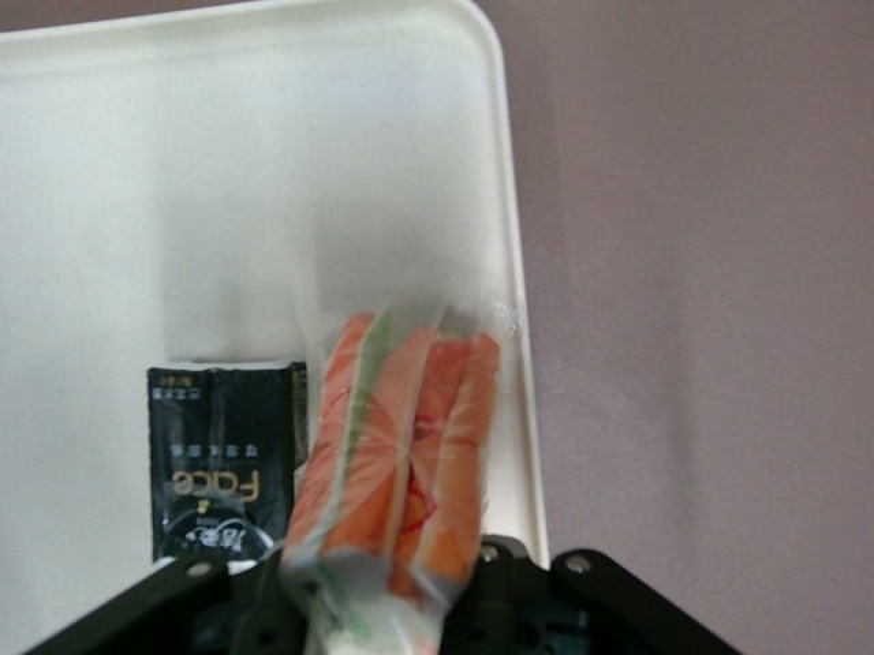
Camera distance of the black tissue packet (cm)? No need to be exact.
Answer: roughly 18 cm
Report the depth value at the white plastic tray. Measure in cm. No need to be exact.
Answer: roughly 21 cm
